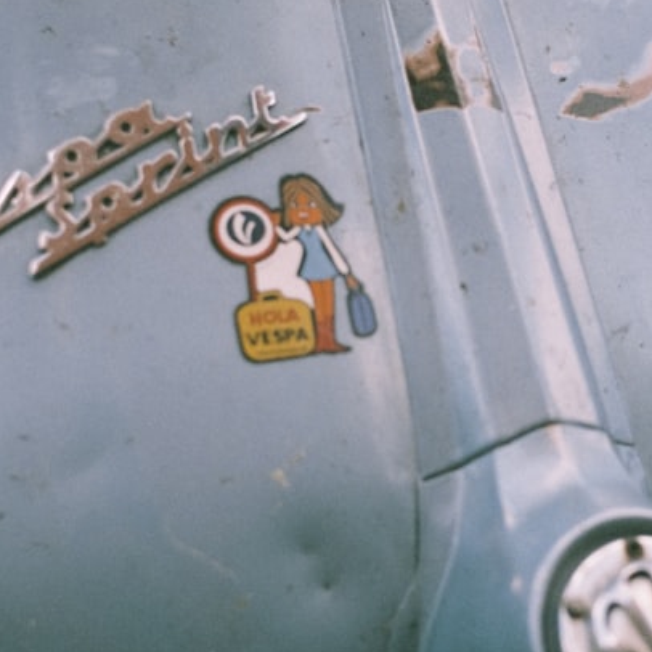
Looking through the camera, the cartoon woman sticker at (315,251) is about 0.960 m away.
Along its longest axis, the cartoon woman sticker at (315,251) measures 0.069 m.
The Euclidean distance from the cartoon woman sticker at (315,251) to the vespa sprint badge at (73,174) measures 0.096 m.
